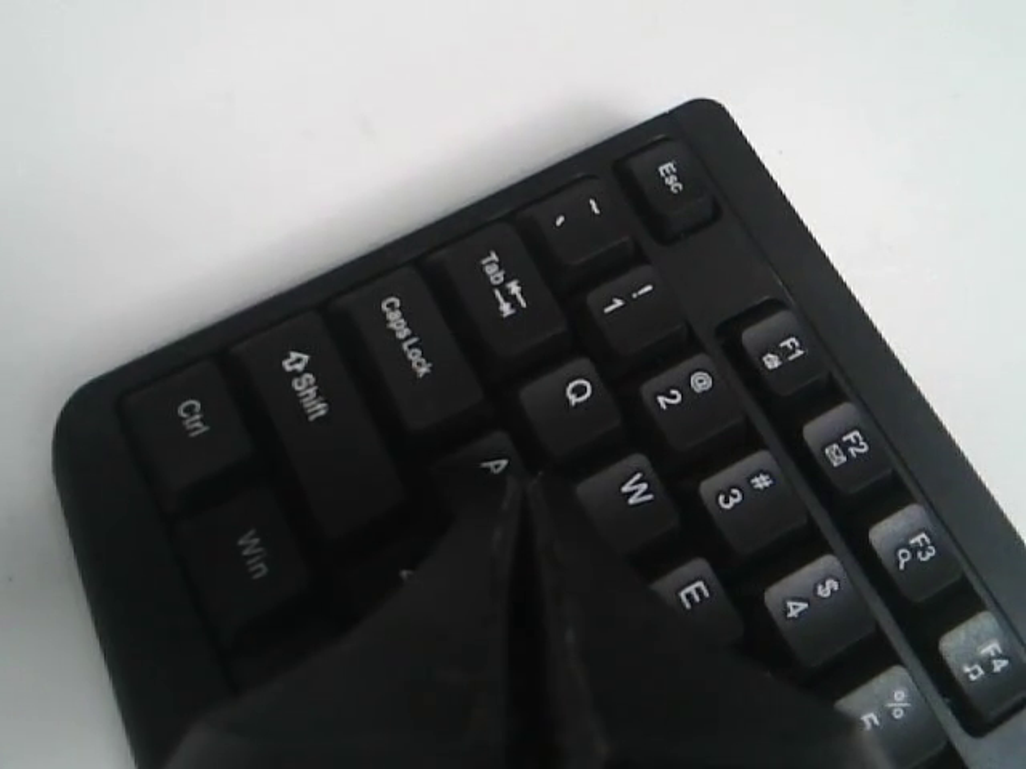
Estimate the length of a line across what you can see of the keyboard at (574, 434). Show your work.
Actual size ≈ 15.3 cm
Edges: (55, 434), (946, 434)
Size in the image = 946 - 55 = 891 px
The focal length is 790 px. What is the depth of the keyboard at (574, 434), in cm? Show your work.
Depth = focal length · actual size / size in the image = 790 · 15.3 / 891 = 13.6 cm
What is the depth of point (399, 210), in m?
0.166
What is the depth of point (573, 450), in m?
0.133
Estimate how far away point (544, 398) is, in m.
0.135
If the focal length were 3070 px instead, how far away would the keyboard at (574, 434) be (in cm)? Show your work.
Depth = focal length · actual size / size in the image = 3070 · 15.3 / 891 = 52.7 cm
